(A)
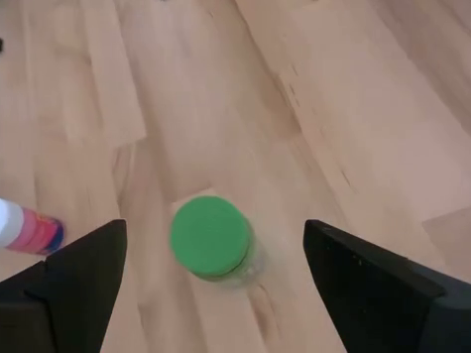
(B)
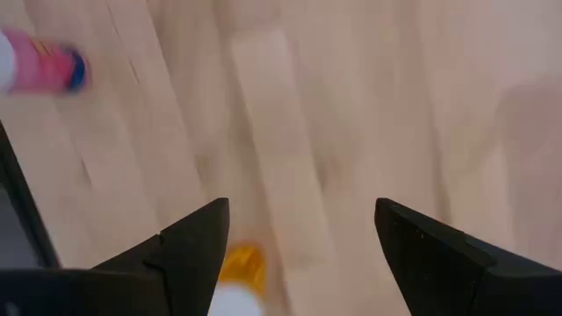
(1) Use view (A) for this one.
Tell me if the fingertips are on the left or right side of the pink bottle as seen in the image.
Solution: Right.
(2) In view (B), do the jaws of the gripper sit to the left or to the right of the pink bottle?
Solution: Right.
